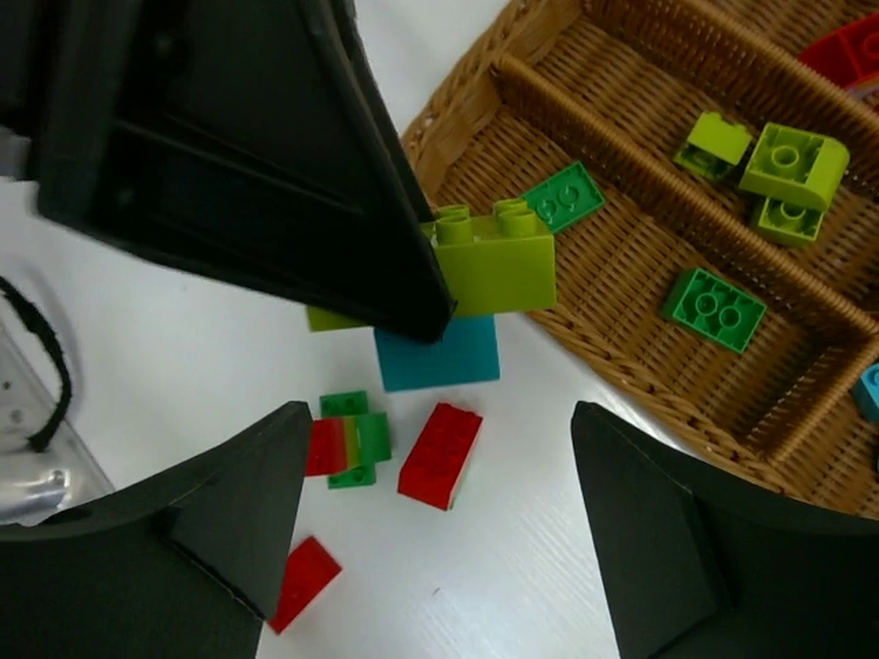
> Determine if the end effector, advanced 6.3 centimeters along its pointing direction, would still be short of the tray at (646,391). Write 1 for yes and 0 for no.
1
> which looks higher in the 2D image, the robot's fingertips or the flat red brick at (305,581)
The robot's fingertips.
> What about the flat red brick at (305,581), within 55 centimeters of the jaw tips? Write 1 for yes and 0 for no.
1
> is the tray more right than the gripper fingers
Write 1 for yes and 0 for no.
1
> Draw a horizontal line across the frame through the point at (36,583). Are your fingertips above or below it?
Above.
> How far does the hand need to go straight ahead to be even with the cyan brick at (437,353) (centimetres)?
Approximately 0.8 centimeters.
